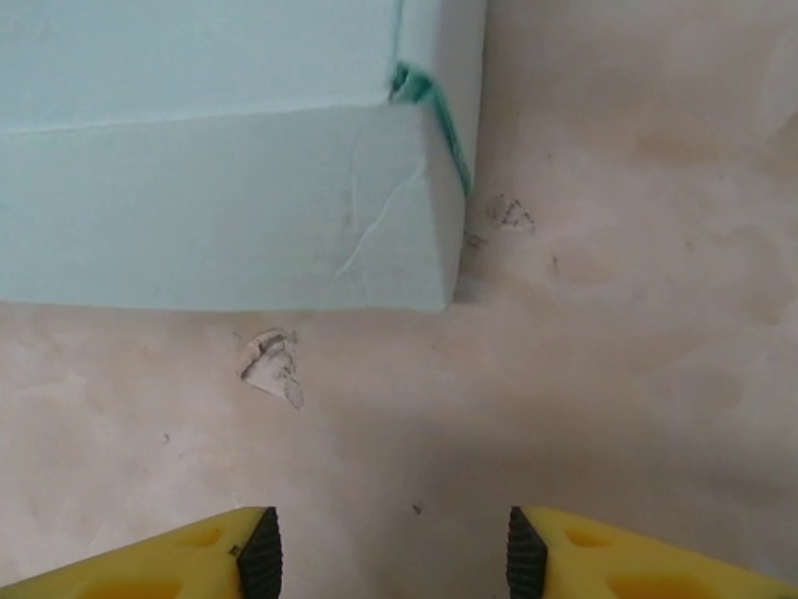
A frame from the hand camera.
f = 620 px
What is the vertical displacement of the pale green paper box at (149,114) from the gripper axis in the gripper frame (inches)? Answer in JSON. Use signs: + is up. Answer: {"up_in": 2.3}
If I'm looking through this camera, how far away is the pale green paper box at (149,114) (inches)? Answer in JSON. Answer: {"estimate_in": 3.7}
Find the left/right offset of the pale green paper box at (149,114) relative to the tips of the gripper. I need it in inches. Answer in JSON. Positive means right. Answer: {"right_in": -1.5}
